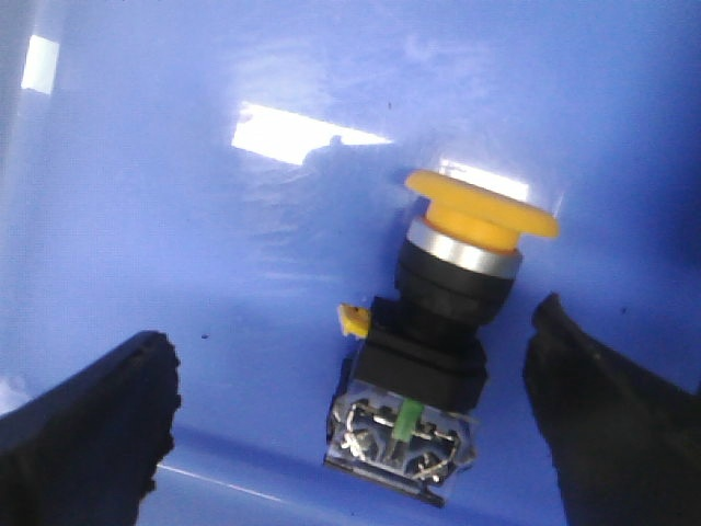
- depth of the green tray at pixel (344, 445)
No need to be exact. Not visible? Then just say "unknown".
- unknown
- Give a pixel on the blue container, and its distance along the optical axis in metres. Not visible? Then just say "unknown".
- (219, 219), 0.16 meters
- Find a button and give the pixel. Not visible? Then just say "unknown".
- (437, 340)
